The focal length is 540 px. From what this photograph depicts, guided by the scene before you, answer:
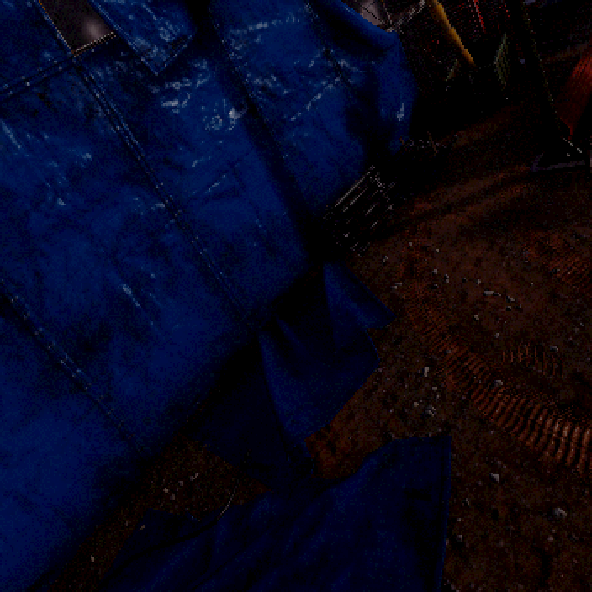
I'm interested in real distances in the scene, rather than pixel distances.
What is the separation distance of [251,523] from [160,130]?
8.51 meters

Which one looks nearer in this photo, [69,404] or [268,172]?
[69,404]

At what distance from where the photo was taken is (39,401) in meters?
10.6

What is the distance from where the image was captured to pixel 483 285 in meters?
11.8

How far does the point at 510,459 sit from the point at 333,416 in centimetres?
346

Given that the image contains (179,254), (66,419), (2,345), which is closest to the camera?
(2,345)

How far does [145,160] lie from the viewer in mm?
12005

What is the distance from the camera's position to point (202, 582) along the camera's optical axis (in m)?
9.20

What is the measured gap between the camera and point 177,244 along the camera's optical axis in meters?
12.7

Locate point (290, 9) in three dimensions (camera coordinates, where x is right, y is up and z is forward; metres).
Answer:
(-0.18, 8.53, 15.13)

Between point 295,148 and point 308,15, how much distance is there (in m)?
4.29

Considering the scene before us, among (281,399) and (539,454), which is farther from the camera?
(281,399)

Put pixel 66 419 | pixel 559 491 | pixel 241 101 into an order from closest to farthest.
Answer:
1. pixel 559 491
2. pixel 66 419
3. pixel 241 101

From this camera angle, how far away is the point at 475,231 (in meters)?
13.6

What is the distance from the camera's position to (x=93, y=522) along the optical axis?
1155cm

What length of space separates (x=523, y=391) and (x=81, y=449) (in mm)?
8551

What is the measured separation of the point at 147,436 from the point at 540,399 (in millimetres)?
8141

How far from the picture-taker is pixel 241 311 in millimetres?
14163

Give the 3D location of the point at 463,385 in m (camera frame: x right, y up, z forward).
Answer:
(3.01, -1.57, 9.96)

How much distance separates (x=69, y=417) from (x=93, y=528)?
2.38 m

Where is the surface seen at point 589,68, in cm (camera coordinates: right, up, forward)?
(940, 733, 1661)

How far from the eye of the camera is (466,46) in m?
22.5

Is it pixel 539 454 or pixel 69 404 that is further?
pixel 69 404
